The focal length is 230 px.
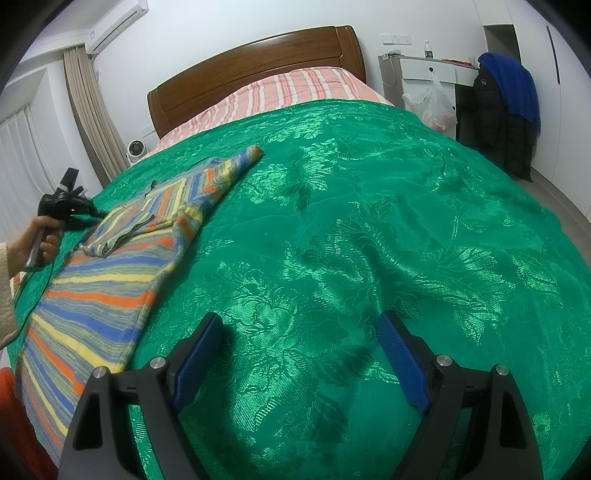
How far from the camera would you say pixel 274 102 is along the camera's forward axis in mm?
1095

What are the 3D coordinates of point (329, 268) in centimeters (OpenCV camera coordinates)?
(2.0, 1.0, 13.4)

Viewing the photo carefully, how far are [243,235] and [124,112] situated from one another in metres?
2.62

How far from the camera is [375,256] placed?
0.13 metres

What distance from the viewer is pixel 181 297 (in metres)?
0.14

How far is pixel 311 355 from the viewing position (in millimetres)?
100

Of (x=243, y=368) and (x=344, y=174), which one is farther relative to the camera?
(x=344, y=174)

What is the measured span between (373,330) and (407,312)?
20mm

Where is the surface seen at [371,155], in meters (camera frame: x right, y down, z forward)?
(0.085, -0.109, 0.231)

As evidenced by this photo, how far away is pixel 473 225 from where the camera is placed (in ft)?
0.40

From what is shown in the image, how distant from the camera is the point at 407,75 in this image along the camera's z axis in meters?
0.96

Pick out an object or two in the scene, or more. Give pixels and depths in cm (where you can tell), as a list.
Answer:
- plastic bag [433,103]: 101.4 cm
- striped garment [122,265]: 17.9 cm
- dark jacket [494,115]
- headboard [255,62]: 123.4 cm
- white desk [433,69]

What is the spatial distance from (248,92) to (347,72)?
66.0 centimetres

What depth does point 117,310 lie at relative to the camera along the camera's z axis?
0.13 meters

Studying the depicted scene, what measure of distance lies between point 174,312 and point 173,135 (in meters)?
1.84

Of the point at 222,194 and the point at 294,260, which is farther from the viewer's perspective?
the point at 222,194

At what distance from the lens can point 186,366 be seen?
6.8 cm
